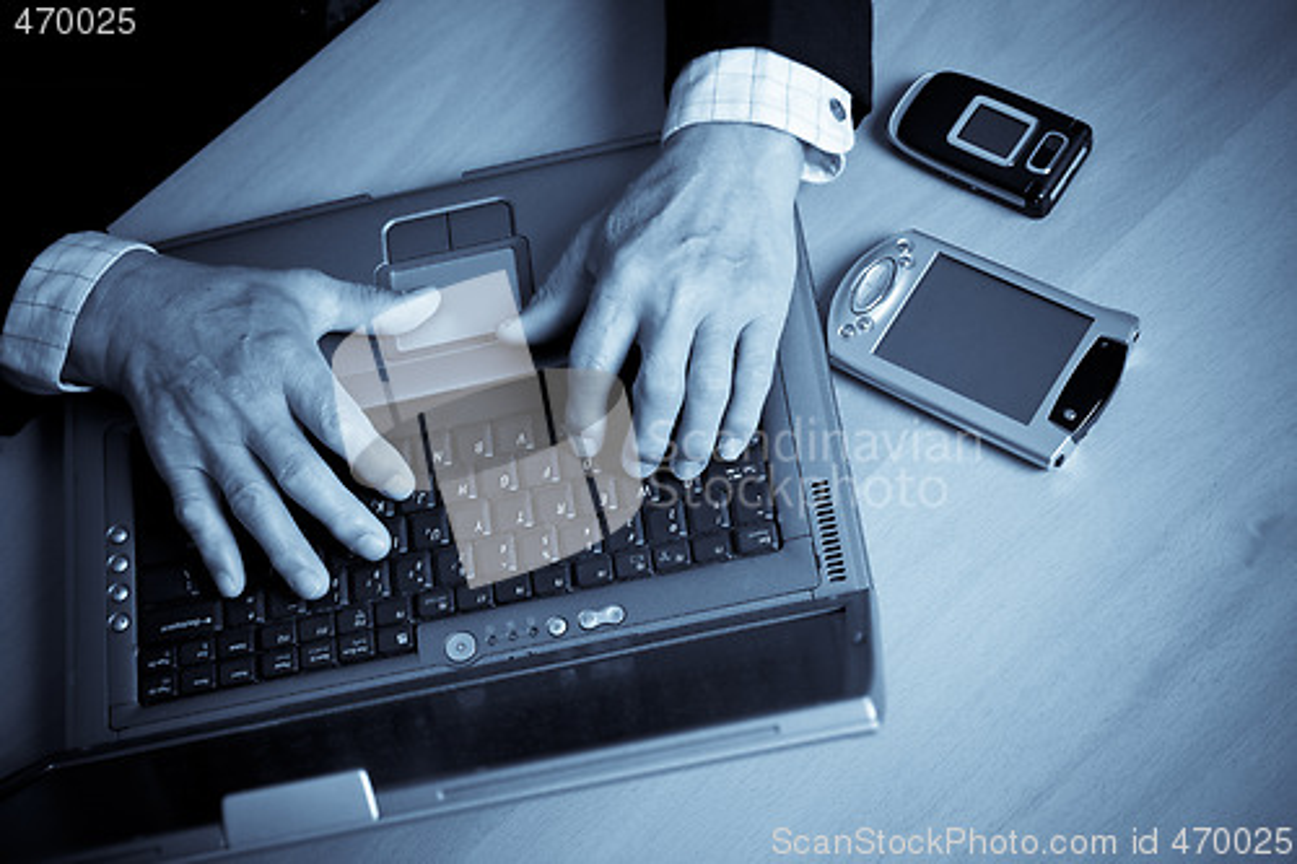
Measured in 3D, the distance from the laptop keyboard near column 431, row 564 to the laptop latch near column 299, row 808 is 0.119 metres.
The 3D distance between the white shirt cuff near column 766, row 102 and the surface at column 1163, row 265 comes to 0.199 metres.
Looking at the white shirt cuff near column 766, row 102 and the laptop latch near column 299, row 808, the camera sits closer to the laptop latch.
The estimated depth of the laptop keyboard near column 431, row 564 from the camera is 0.682 metres.
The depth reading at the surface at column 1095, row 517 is 0.690 metres.
